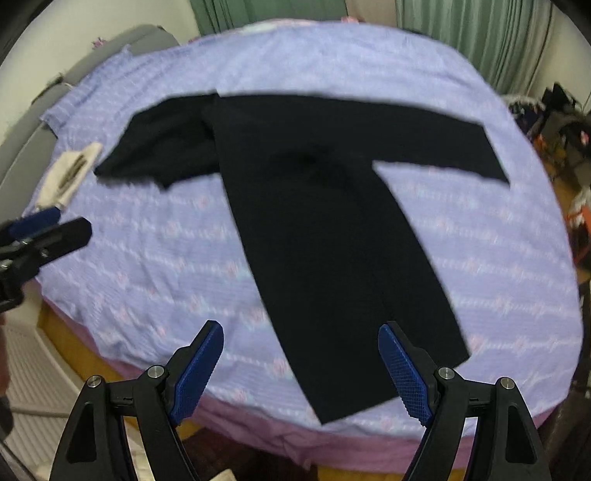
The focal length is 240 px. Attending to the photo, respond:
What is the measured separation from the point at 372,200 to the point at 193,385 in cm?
28.9

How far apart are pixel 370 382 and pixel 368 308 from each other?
0.265 feet

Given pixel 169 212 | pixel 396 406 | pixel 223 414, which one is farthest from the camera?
pixel 169 212

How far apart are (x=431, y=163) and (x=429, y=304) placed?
23.2 centimetres

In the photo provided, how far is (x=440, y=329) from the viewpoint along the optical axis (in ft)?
0.717

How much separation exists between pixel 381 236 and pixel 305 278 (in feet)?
0.342

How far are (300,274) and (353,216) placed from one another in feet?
0.320

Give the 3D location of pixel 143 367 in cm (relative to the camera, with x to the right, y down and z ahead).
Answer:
(-23.7, 19.0, 27.7)

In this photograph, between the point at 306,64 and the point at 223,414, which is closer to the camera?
the point at 223,414

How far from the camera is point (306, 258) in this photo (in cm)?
27.8

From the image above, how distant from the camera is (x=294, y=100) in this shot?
43.4 centimetres

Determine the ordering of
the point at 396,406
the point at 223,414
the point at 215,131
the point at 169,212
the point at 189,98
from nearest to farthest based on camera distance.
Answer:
the point at 396,406 < the point at 223,414 < the point at 169,212 < the point at 215,131 < the point at 189,98

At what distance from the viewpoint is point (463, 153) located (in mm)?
341

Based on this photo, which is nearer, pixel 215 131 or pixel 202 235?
pixel 202 235

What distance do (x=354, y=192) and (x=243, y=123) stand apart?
0.836 feet

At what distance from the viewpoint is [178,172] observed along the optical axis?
1.195ft

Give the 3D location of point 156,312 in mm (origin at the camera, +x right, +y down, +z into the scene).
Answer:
(-191, 95, 279)

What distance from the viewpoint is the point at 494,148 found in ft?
1.155

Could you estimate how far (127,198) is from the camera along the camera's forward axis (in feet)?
1.281

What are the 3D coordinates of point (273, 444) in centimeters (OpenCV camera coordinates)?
(-3.8, 31.4, 27.2)

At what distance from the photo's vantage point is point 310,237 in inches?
11.37

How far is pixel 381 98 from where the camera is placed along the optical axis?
16.82 inches
